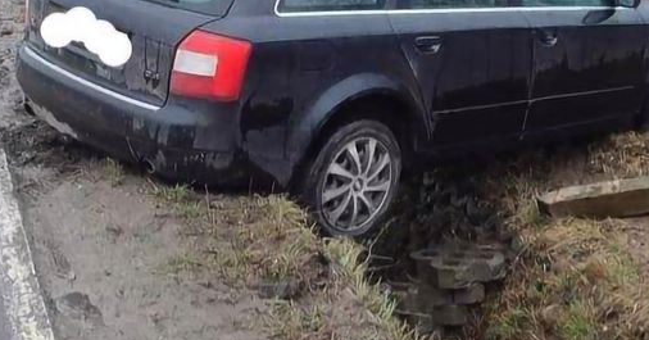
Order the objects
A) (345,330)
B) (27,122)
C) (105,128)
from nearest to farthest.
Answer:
(345,330)
(105,128)
(27,122)

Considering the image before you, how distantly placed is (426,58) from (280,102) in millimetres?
902

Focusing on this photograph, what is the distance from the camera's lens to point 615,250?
5.93 metres

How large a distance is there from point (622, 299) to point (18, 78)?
3.25 meters

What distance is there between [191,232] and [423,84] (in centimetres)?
143

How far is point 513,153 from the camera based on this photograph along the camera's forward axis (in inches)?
273

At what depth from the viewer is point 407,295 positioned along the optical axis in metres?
5.77

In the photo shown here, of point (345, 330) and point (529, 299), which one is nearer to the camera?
point (345, 330)

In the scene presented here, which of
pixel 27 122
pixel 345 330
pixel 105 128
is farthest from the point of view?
pixel 27 122

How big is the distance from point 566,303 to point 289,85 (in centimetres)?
170

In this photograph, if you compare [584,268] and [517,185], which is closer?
[584,268]

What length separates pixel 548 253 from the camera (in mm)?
6019

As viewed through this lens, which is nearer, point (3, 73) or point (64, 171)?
point (64, 171)

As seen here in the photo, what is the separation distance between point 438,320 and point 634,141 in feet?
7.54

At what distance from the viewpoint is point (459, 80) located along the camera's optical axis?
5972 millimetres

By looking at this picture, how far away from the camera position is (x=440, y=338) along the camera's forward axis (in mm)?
5651

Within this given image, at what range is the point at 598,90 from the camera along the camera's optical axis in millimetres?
6853

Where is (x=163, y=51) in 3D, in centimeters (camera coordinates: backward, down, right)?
(-527, -53, -72)

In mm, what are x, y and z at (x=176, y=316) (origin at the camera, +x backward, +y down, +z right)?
(-4517, 553, -562)

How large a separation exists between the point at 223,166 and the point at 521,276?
1.70 metres

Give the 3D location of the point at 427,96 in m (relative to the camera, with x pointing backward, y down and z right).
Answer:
(-5.84, -0.37, 0.52)

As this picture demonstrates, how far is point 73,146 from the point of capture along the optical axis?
20.4 feet

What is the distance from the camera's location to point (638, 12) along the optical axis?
704cm
